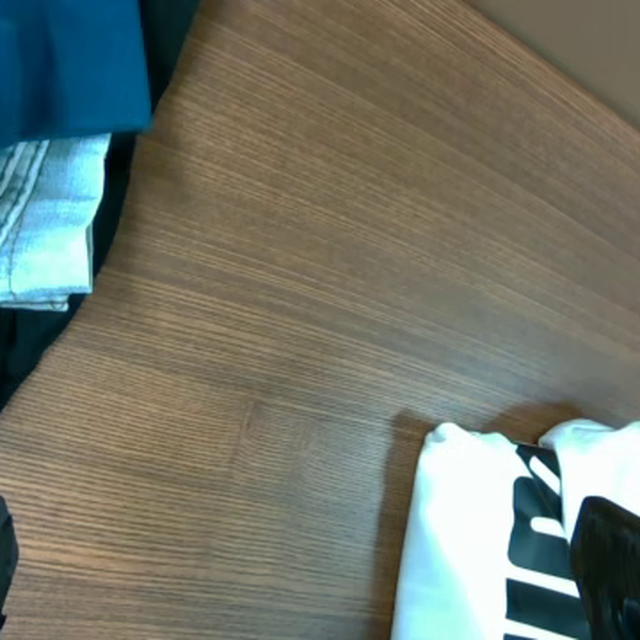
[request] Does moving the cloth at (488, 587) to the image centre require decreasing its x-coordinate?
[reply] Yes.
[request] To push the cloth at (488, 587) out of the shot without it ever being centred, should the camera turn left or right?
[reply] Left.
